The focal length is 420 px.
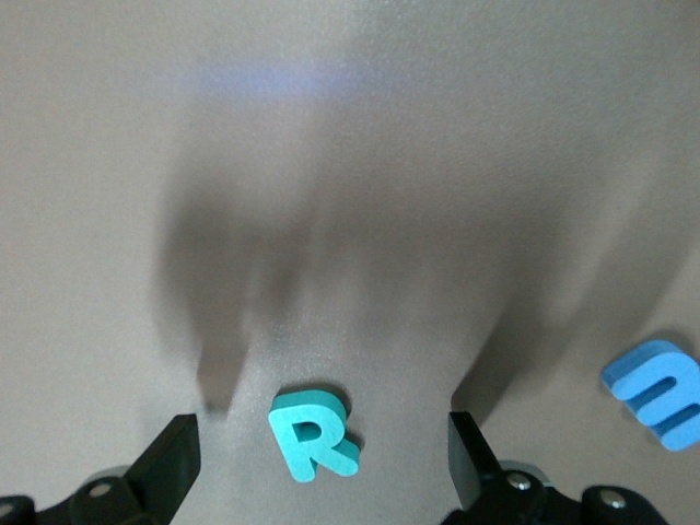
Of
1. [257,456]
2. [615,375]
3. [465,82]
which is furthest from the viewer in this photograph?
[257,456]

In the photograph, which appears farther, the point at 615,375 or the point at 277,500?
the point at 277,500

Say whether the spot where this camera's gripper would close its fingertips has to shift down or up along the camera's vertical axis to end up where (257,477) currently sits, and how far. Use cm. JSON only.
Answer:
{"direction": "down", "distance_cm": 2.3}

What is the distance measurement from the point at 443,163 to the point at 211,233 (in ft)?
0.238

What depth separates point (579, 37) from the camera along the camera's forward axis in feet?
0.345

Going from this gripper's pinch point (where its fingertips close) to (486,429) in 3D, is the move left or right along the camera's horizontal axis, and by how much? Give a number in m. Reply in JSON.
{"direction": "right", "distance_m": 0.058}

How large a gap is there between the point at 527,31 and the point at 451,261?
0.064 meters

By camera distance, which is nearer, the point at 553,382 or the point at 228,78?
the point at 228,78

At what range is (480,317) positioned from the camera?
5.25 inches

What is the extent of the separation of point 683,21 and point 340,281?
0.110 meters

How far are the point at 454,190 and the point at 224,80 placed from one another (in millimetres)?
71

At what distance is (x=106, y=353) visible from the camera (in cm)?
14.8

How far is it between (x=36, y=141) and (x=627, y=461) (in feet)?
0.722

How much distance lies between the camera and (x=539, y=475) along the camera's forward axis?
0.485 ft

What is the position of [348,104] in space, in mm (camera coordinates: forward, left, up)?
(115, 1, 43)

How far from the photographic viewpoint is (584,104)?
0.110 meters

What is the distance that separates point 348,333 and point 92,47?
0.361 ft

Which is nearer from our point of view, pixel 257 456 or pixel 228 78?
pixel 228 78

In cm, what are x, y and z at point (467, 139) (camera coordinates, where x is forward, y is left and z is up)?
(11.6, -3.2, 3.4)

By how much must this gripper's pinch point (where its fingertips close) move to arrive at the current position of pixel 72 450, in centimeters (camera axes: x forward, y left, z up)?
(0.1, 9.9, -1.4)

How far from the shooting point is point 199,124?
12.0 centimetres

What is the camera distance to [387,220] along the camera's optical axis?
0.125 m

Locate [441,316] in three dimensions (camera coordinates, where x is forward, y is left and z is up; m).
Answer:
(0.134, -0.028, -0.017)

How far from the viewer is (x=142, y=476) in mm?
113

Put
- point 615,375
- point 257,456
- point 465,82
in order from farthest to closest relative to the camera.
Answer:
point 257,456, point 615,375, point 465,82

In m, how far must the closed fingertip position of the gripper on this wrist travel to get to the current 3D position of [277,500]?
0.039

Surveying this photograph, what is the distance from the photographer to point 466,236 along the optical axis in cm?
12.5
